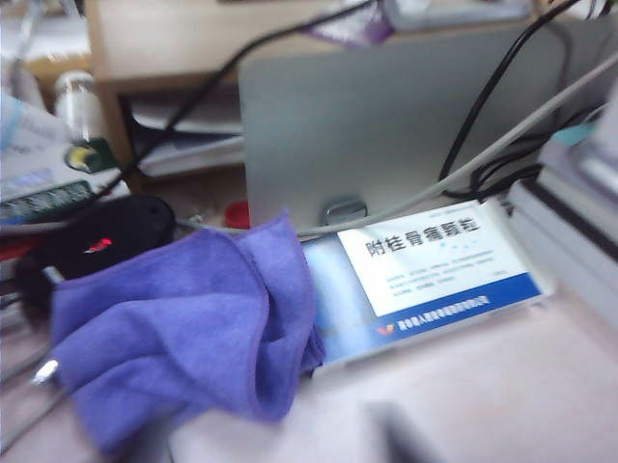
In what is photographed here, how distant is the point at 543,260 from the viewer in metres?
0.386

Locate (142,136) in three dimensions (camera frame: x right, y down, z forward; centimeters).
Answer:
(-13.9, -7.6, 34.9)

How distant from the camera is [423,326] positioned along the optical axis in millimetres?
304

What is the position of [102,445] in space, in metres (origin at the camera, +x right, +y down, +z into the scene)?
(-0.120, 0.120, 0.247)

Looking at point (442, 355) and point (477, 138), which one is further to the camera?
point (477, 138)

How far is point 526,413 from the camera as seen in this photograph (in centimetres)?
28.3

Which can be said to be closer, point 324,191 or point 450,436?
point 450,436

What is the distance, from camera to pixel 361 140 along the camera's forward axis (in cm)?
35.6

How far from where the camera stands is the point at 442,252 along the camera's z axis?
0.344 m

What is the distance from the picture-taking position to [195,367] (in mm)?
256

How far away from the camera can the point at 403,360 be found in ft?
1.005

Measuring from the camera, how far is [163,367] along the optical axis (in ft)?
0.879

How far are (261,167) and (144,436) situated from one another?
19.3 cm

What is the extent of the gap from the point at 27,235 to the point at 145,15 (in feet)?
0.771

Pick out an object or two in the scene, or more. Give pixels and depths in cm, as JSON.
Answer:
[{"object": "rag", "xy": [184, 329], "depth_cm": 26.7}, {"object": "book", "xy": [435, 261], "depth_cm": 33.8}, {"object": "silver stand", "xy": [386, 126], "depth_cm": 35.8}]

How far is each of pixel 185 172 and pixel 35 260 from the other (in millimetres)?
129

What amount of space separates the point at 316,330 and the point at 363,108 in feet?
0.561
